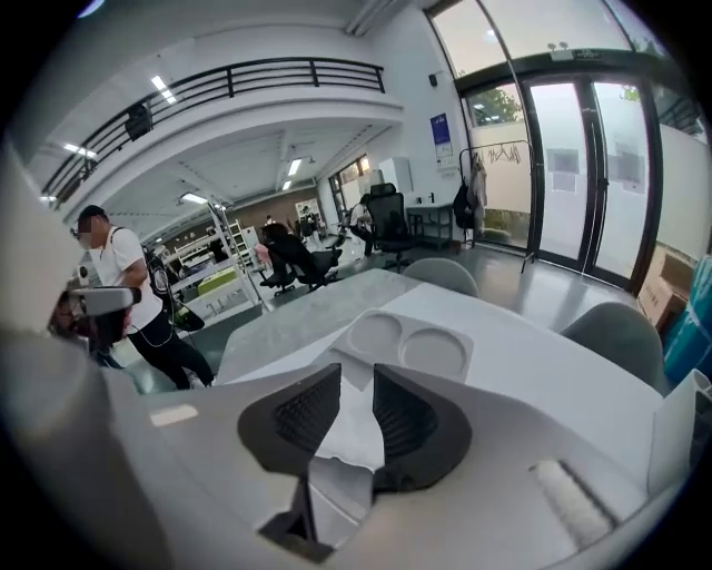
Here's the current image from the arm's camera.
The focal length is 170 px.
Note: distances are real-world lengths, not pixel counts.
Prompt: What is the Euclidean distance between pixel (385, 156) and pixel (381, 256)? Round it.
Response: 2.1 m.

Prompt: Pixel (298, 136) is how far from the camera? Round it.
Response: 2.4 m.

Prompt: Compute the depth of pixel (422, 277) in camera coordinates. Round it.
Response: 0.6 m.

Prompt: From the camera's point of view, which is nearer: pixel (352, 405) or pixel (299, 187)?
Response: Pixel (352, 405).

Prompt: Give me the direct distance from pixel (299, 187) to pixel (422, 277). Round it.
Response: 5.8 m.

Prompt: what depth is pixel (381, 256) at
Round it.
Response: 3.0 m.

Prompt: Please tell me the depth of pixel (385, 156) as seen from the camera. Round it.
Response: 2.9 m.

